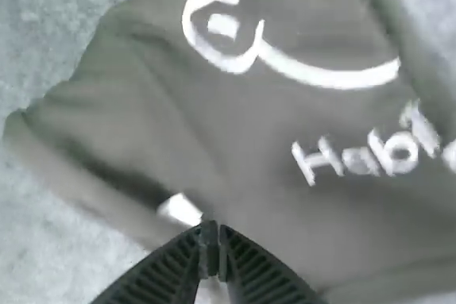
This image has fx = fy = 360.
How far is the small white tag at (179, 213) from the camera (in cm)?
16.6
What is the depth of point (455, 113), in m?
0.167
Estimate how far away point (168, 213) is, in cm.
16.6
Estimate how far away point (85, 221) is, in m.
0.192
